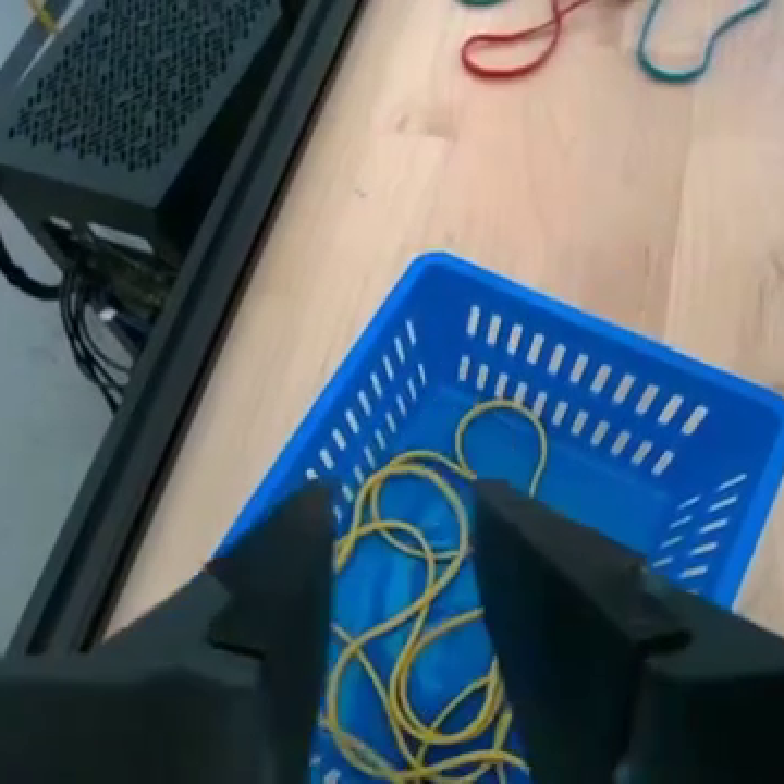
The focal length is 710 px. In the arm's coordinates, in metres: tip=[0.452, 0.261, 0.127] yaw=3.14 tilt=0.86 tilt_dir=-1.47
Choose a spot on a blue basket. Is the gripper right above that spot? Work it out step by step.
Blue basket: at (674, 436)
Where the gripper would land: (427, 653)
Offset right in the image ≈ 0.076 m
Offset up in the image ≈ 0.054 m
Image right, in the arm's axes = (cos(yaw), sin(yaw)) = (cos(3.14), sin(3.14)) = (-1.000, 0.002)
Image up, in the arm's axes = (-sin(yaw), cos(yaw)) = (-0.002, -1.000)
Move = offset right × image right + offset up × image up = 0.076 × (-1.000, 0.002) + 0.054 × (-0.002, -1.000) = (-0.076, -0.054) m
Target = tip + move = (0.452, 0.261) + (-0.076, -0.054) = (0.376, 0.207) m
Distance to move = √((-0.076)² + (-0.054)²) = 0.093 m
Lined up (within 0.02 m)? 0.093 ≥ 0.02, so no
